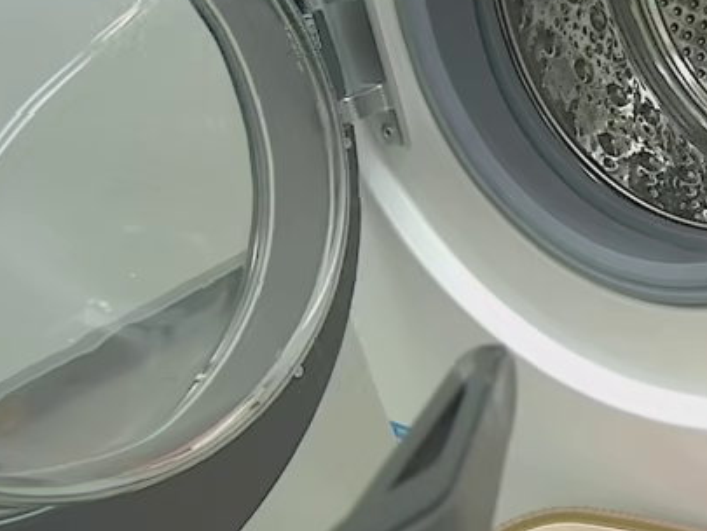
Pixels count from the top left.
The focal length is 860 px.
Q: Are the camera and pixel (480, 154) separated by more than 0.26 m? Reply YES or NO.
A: YES
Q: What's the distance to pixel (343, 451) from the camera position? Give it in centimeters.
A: Around 98.2 cm.
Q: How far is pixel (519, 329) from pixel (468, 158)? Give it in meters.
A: I get 0.125 m.
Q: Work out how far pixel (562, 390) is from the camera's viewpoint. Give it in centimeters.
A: Estimated at 57.9 cm.
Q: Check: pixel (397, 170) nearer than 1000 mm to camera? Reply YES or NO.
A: YES
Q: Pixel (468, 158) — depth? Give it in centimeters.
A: Around 56.4 cm.
